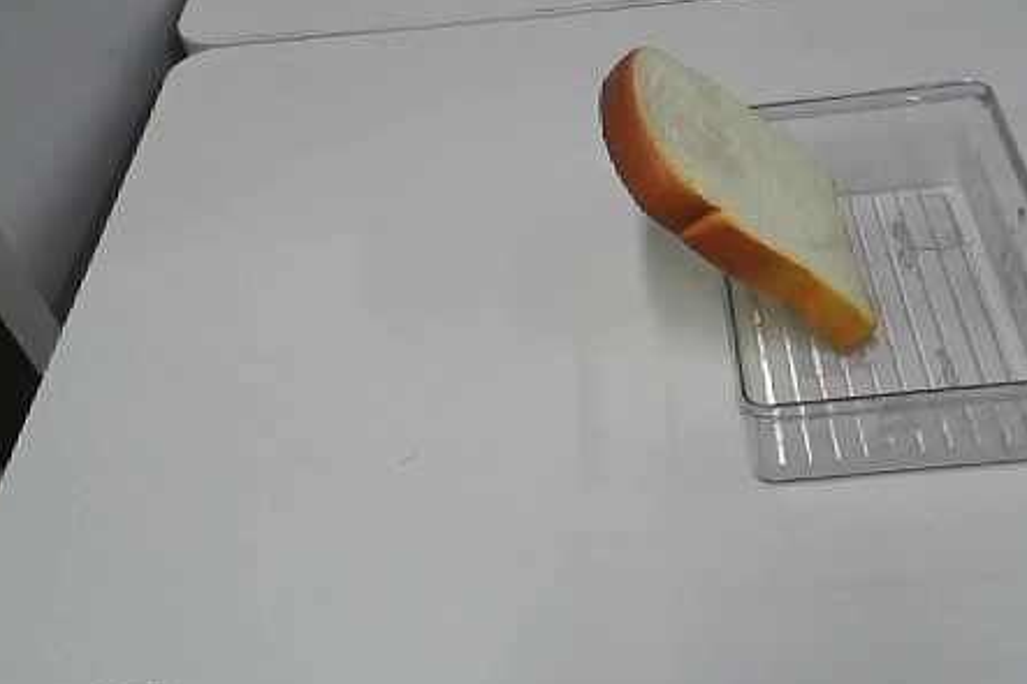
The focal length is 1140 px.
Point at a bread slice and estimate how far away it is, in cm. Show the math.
Pixel: (705, 165)
Opposite edges: (601, 89), (869, 288)
Span in the image = √((869 − 601)² + (288 − 89)²) = 334 px
Actual span ≈ 14.0 cm
Distance = focal length × actual span ÷ span in the image = 1140 × 14.0 ÷ 334 = 47.8 cm
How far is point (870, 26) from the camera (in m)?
0.65
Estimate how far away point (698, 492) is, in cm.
44.8
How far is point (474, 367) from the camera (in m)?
0.50
